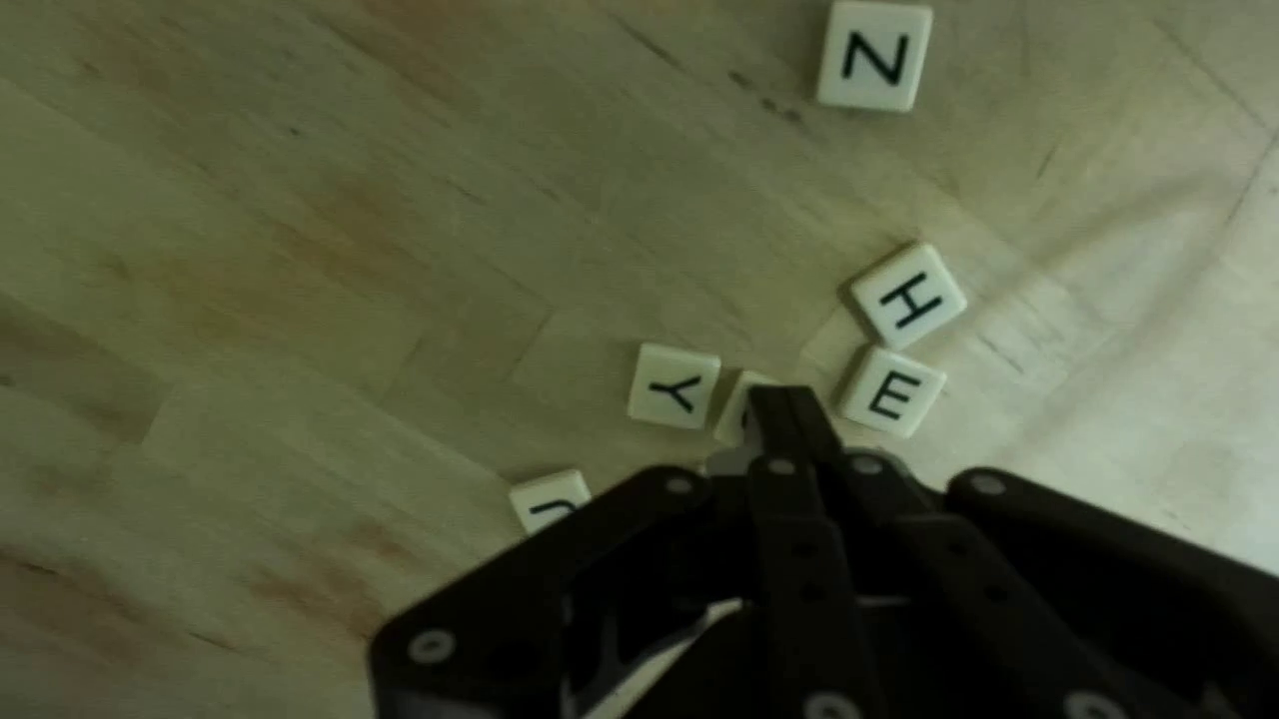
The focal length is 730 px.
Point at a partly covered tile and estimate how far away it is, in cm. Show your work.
Pixel: (551, 498)
Edge pixels: (515, 512), (584, 482)
Apparent size = √((584 − 515)² + (512 − 482)²) = 75 px
Physical size ≈ 1.9 cm
Distance from the camera = focal length × physical size / apparent size = 730 × 1.9 / 75 = 18.5 cm
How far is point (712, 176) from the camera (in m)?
0.154
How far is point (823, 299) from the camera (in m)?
0.165
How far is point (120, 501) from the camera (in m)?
0.190
